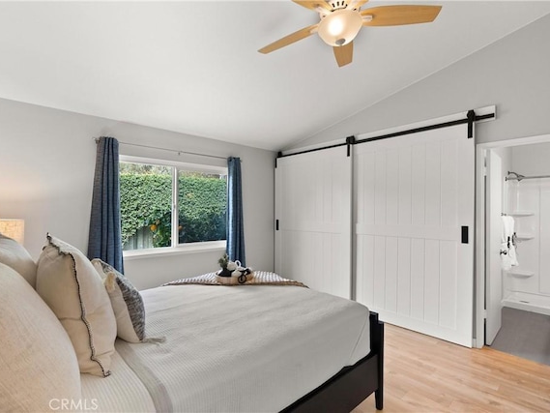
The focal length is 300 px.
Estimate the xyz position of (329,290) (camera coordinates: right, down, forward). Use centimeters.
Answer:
(74, 116, 412)

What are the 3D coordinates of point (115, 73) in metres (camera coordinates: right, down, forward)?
(-1.37, -1.14, 2.55)

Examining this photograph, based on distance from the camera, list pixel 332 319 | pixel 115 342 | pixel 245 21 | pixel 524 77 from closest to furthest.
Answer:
1. pixel 115 342
2. pixel 332 319
3. pixel 245 21
4. pixel 524 77

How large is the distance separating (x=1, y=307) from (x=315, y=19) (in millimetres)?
2554

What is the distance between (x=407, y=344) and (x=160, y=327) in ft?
8.06

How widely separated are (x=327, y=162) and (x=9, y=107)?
137 inches

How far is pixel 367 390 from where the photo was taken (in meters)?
1.89

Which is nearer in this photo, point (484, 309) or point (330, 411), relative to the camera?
point (330, 411)

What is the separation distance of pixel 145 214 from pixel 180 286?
1.62 meters

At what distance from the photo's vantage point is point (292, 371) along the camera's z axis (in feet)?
4.65

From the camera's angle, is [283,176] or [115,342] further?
[283,176]

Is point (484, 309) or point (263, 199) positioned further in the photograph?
point (263, 199)

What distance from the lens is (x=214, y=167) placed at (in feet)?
13.7

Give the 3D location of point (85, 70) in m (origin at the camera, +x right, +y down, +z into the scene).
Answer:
(-1.56, -1.12, 2.44)

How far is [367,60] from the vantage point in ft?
9.54

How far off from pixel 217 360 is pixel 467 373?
2.24m

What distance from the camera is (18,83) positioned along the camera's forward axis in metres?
2.47

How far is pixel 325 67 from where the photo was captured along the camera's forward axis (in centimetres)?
293

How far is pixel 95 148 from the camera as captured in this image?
3.13m

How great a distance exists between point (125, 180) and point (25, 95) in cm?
117

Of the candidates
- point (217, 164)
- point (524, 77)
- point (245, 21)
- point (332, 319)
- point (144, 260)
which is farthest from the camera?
point (217, 164)

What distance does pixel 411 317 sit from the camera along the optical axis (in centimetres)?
331

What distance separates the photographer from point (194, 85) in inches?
114
